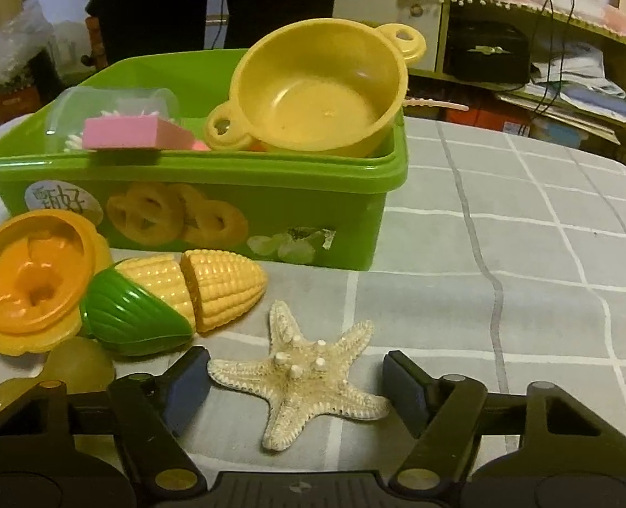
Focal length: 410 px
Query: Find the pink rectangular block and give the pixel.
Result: column 124, row 131
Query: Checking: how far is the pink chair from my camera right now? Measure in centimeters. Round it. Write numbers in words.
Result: Not visible
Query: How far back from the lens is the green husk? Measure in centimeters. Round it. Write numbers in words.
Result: Fourteen centimetres
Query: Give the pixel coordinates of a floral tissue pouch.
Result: Not in the image
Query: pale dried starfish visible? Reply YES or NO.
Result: YES
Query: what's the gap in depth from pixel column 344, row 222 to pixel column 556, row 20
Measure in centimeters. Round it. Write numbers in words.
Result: Fifty-two centimetres
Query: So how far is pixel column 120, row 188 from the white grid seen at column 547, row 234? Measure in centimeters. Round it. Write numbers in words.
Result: Twenty-five centimetres
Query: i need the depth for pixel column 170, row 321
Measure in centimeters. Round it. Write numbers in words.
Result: Fifteen centimetres
